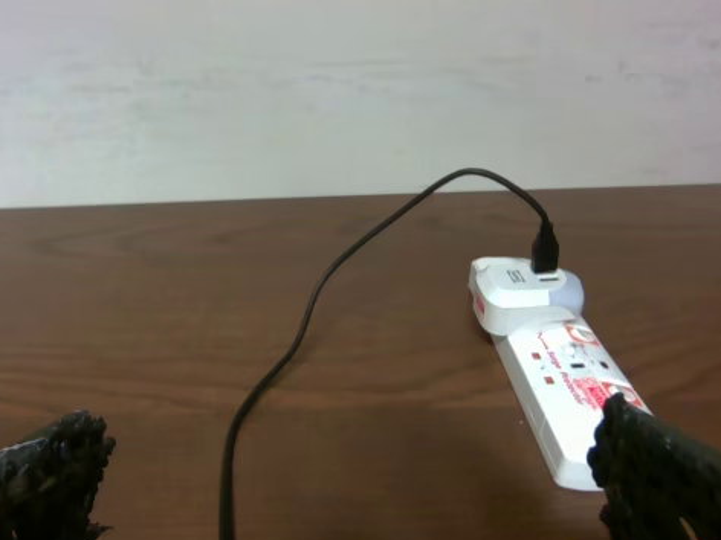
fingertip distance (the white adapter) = 25.1 cm
